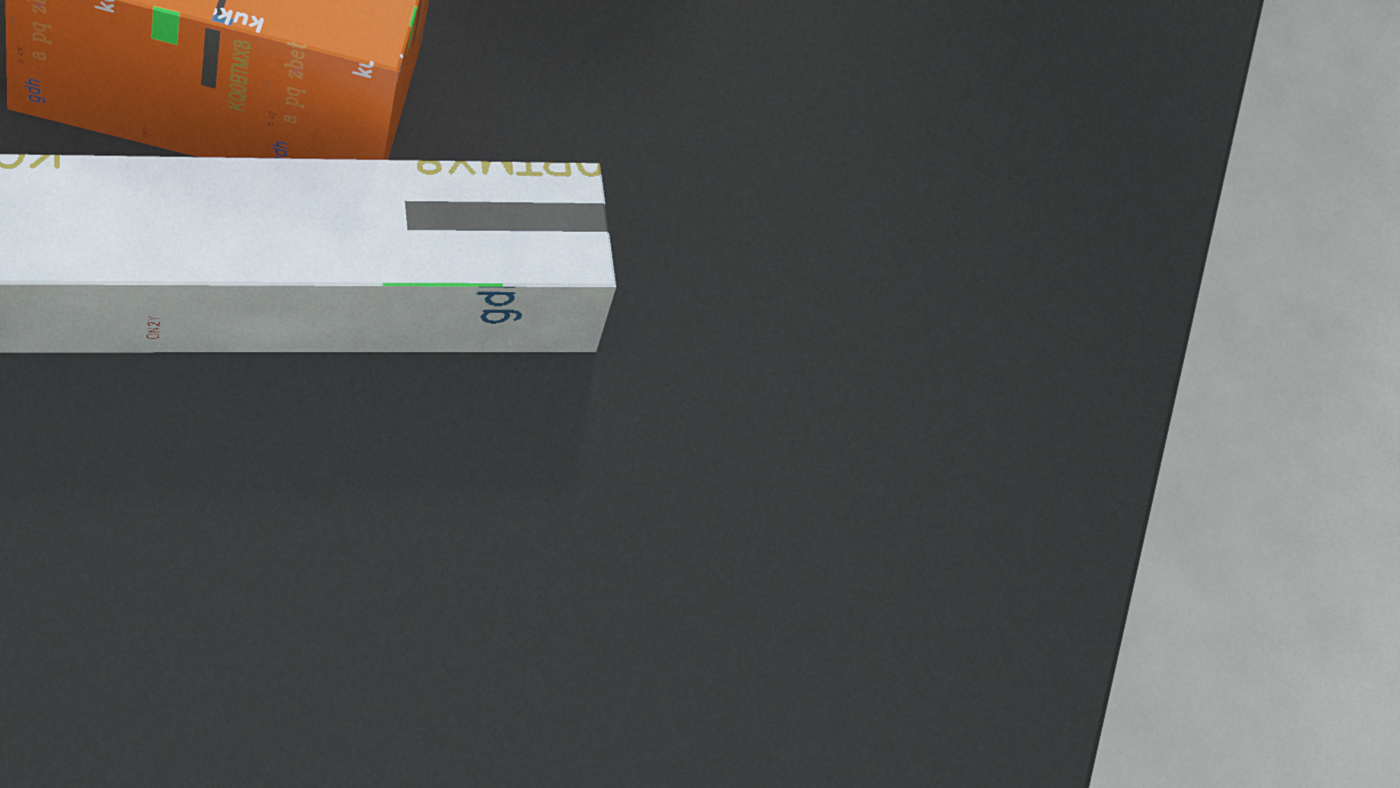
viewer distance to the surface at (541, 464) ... 85.7 centimeters
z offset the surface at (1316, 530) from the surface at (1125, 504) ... 76.8 centimeters
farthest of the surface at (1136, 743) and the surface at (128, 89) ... the surface at (1136, 743)
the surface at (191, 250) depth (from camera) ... 82.6 centimeters
